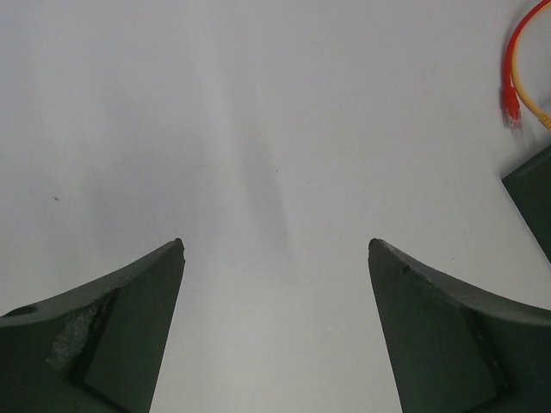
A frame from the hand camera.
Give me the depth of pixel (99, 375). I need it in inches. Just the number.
3.2

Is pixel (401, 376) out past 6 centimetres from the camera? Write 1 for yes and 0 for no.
1

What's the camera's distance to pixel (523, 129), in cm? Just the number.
33.9

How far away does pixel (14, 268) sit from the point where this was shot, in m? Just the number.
0.245

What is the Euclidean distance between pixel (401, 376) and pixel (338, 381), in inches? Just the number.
7.6

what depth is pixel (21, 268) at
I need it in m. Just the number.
0.246

